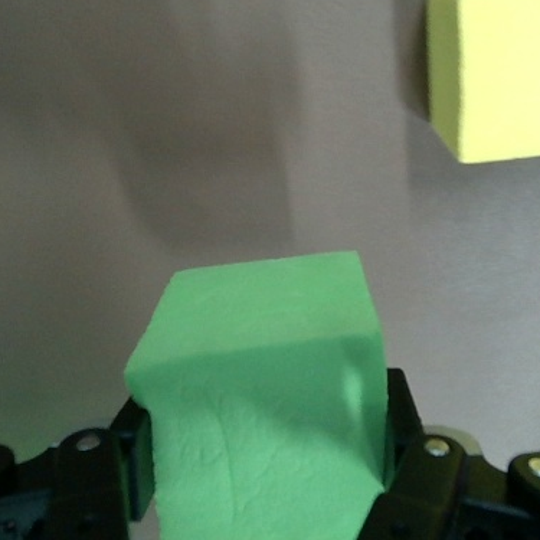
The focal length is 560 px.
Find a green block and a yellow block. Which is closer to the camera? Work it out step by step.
Green block: at (255, 367), depth: about 12.2 cm
Yellow block: at (536, 58), depth: about 18.9 cm
Comparison: 12.2 < 18.9
Closer to the camera: green block
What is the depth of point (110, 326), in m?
0.29
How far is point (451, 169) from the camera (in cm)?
26.4
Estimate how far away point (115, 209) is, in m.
0.27
